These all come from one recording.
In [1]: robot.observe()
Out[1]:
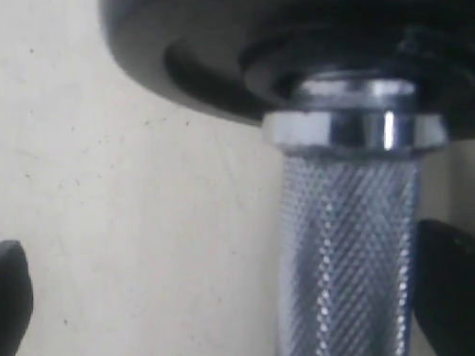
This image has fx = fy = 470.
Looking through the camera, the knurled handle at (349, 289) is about 8 cm away.
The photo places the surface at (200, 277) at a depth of 15 cm.
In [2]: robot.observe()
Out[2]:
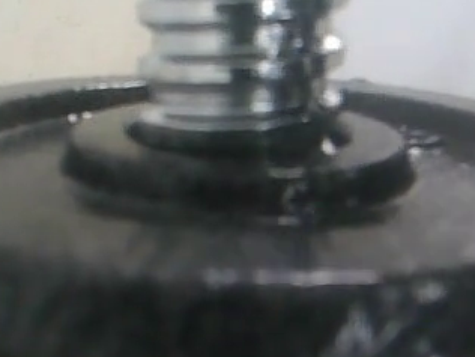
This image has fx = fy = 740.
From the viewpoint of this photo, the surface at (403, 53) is 28 cm away.
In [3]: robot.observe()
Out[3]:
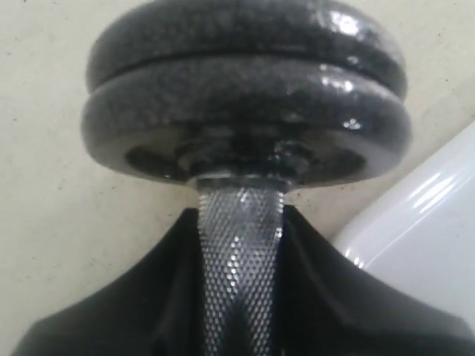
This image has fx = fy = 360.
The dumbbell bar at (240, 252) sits 9 cm from the camera.
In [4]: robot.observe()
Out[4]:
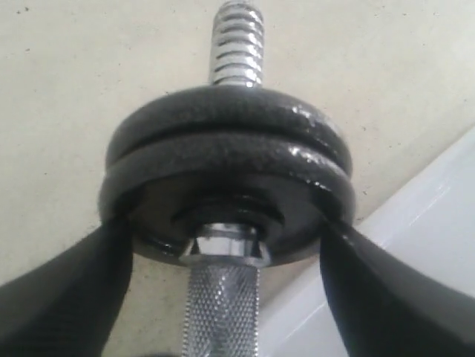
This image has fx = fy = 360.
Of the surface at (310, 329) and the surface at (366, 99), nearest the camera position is the surface at (310, 329).
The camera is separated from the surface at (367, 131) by 21 cm.
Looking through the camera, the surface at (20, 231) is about 17 cm away.
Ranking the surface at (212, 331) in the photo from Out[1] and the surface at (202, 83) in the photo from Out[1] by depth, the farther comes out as the surface at (212, 331) in the photo from Out[1].
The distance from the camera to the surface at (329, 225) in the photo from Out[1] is 8 cm.
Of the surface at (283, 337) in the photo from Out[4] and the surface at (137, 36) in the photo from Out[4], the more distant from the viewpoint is the surface at (137, 36) in the photo from Out[4].
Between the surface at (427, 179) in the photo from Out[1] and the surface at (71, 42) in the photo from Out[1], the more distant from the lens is the surface at (71, 42) in the photo from Out[1].
